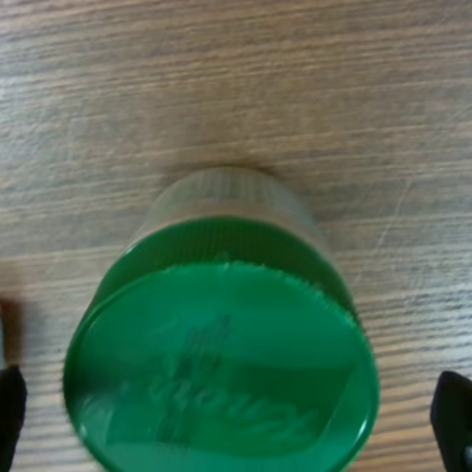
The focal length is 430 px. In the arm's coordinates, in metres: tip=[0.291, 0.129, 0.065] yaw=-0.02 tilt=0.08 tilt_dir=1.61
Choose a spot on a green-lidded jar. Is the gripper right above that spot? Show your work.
Green-lidded jar: at (222, 375)
Going straight down, the gripper lands at: (227, 391)
Error right in the image ≈ 0.000 m
Error up in the image ≈ 0.010 m
Image right, in the arm's axes = (cos(yaw), sin(yaw)) = (cos(-0.02), sin(-0.02)) = (1.000, -0.020)
Image up, in the arm's axes = (-sin(yaw), cos(yaw)) = (0.020, 1.000)
Move = error right × image right + error up × image up = 0.000 × (1.000, -0.020) + 0.010 × (0.020, 1.000) = (0.000, 0.010) m
Target = tip + move = (0.291, 0.129) + (0.000, 0.010) = (0.291, 0.139) m
Distance to move = √(0.000² + 0.010²) = 0.010 m
Lined up (within 0.02 m)? 0.010 < 0.02, so yes
